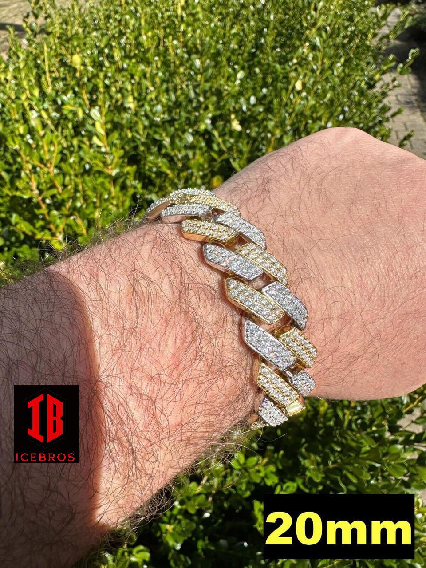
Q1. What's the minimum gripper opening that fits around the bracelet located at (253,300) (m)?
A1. 0.017 m

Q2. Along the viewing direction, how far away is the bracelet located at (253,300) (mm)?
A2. 168 mm

